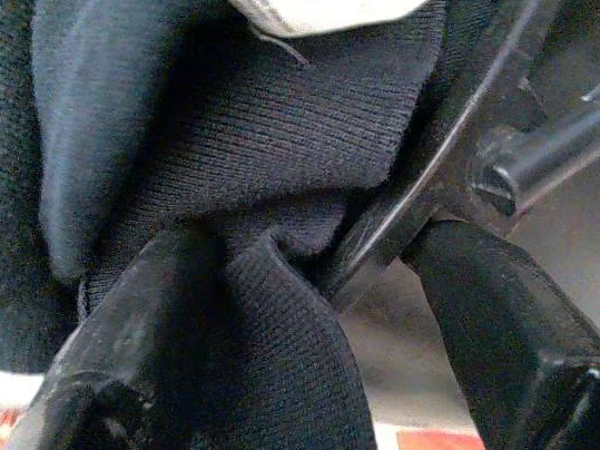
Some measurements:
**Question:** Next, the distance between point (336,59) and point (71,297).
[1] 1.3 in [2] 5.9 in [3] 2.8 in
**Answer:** 3

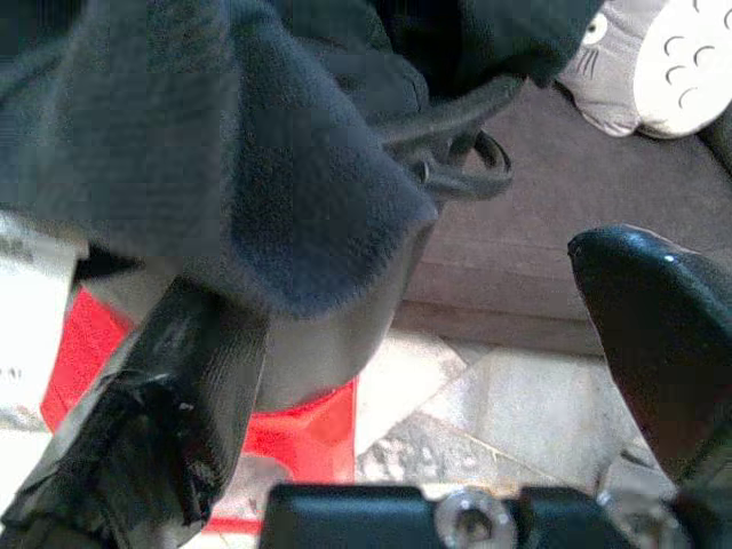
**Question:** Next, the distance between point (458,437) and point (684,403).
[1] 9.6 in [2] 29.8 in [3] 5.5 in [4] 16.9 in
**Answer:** 2

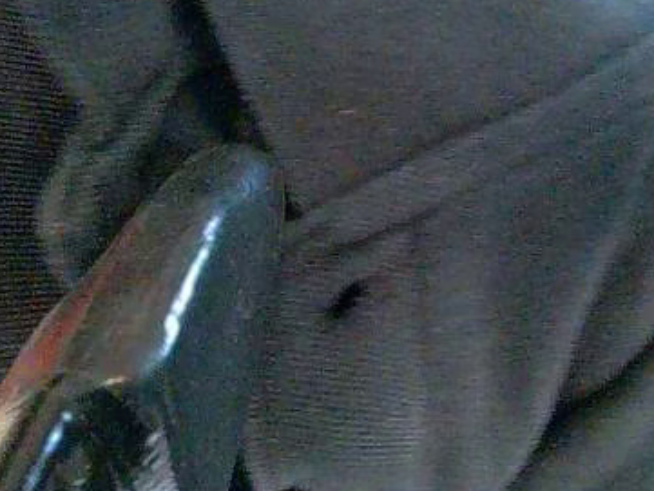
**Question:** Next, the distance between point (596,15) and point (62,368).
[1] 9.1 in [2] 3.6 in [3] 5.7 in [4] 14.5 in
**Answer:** 2

